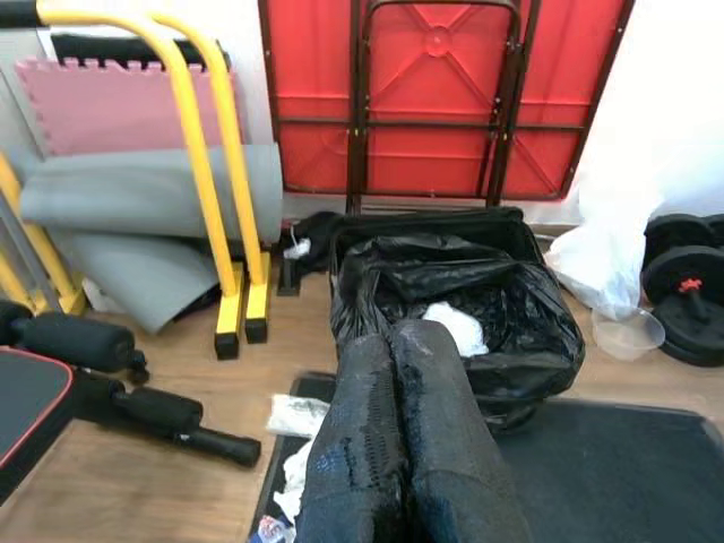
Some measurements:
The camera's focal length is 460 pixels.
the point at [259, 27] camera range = 1114 millimeters
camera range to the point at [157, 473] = 926 millimeters
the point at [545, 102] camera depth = 1220 millimeters
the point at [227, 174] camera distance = 1119 millimeters
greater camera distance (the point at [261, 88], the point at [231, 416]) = the point at [261, 88]
